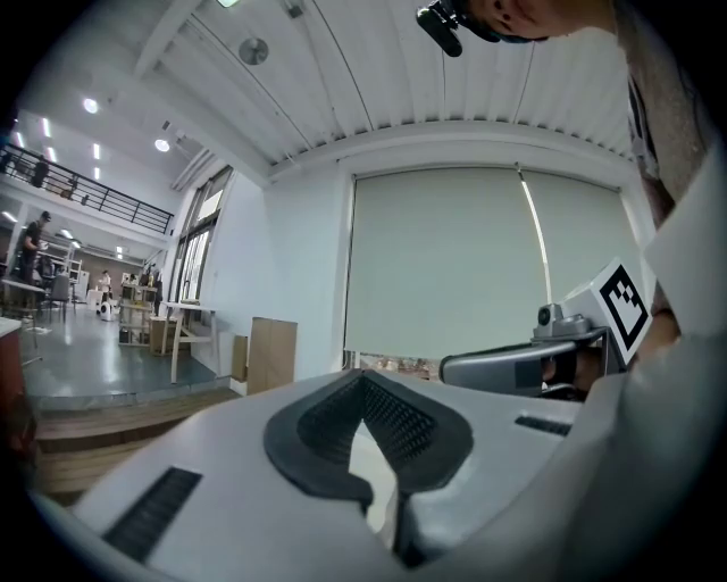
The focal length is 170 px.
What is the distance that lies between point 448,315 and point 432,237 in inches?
27.08

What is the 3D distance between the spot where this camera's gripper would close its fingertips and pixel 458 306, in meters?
1.39

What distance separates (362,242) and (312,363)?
1.18 meters

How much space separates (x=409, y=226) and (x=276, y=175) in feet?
5.86

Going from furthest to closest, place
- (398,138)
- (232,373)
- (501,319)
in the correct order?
(232,373), (398,138), (501,319)

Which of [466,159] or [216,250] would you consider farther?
[216,250]

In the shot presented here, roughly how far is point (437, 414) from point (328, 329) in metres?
1.34

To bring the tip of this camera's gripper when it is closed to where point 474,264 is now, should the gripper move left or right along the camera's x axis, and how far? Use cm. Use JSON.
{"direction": "right", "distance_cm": 92.5}

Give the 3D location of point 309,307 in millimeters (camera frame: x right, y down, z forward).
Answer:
(-451, 161, 1443)

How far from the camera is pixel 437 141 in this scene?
1.29m

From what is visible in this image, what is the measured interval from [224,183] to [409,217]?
4.70 meters

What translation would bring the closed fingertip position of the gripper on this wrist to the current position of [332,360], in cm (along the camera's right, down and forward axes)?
(-24.9, 53.7, 122.4)

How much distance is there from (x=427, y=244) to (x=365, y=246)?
1.882 feet

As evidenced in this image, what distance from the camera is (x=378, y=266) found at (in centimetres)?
153.0

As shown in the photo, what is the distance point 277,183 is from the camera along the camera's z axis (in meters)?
1.93

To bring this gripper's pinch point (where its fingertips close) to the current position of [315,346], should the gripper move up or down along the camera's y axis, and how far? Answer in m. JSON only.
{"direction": "down", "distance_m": 0.423}

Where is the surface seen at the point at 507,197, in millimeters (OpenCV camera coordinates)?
(1384, -874, 1225)

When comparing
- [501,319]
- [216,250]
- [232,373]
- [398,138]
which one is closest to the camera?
[501,319]

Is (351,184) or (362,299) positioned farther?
(351,184)

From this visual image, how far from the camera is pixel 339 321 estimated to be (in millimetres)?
1453

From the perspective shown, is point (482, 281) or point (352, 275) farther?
point (352, 275)

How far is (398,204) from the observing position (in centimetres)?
156.4

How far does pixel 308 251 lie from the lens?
60.96 inches

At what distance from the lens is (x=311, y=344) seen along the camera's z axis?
1.38m

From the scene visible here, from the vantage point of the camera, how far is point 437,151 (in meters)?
1.33

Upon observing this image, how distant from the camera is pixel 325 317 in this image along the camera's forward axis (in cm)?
136.9

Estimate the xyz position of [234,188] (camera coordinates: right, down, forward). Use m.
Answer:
(-2.271, -1.807, 2.391)
